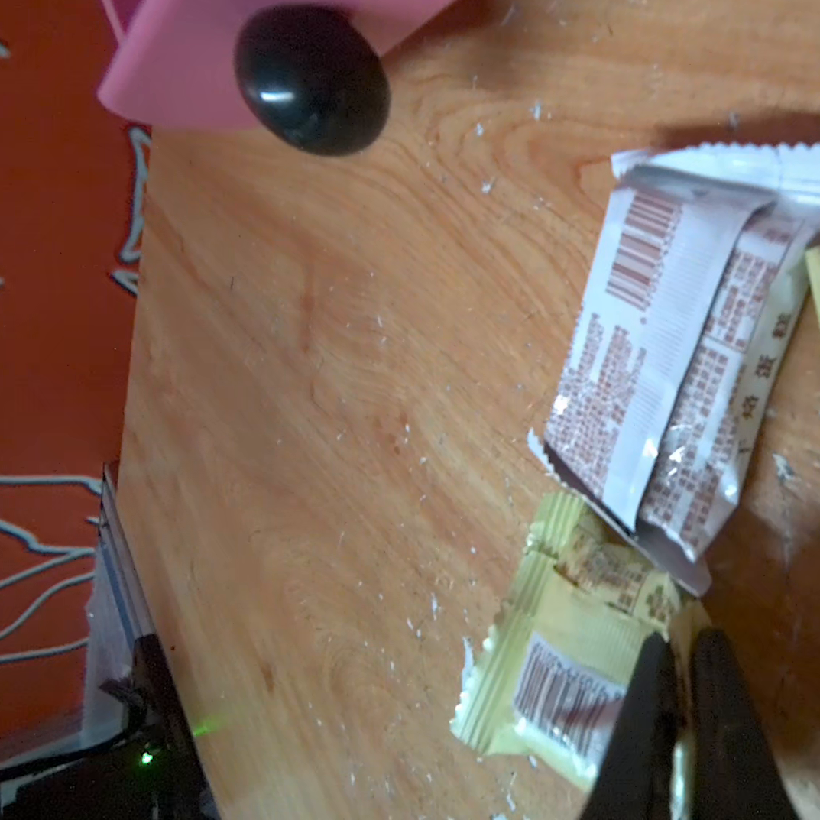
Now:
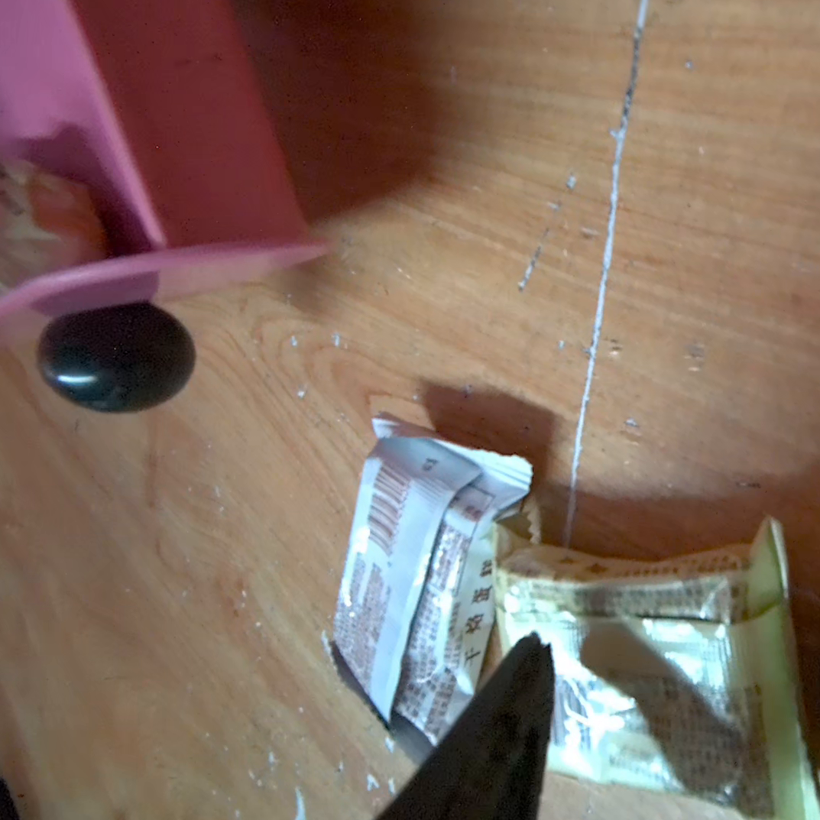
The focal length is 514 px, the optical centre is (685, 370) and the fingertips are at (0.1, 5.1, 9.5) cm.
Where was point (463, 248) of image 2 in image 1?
out of view
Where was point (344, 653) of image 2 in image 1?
[562, 449]
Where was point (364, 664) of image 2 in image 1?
[596, 456]
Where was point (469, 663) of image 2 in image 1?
[739, 459]
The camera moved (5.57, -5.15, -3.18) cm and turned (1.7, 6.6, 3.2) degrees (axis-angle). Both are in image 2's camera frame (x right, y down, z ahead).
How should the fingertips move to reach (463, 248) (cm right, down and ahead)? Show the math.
Match in image 1: out of view, so can't triangulate
Depth ≈ 14.5 cm
Right of the camera ≈ -6.3 cm
Down from the camera ≈ -3.2 cm
From the fingertips = (right, down, depth) - fingertips = (-6.3, -3.2, 14.5) - (0.1, 5.1, 9.5) = (-6.4, -8.3, 5.0) cm
If I closed now, would that point be between the fingertips? no
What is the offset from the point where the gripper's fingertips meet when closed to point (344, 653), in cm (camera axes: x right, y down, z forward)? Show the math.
Match in image 1: (562, 449)
Lens distortion: small, but non-square pixels can throw off triangulation
Depth ≈ 14.4 cm
Right of the camera ≈ -9.6 cm
Down from the camera ≈ 7.4 cm
From the fingertips = (right, down, depth) - fingertips = (-9.6, 7.4, 14.4) - (0.1, 5.1, 9.5) = (-9.7, 2.3, 4.9) cm
If I closed now, would that point be between the fingertips? no
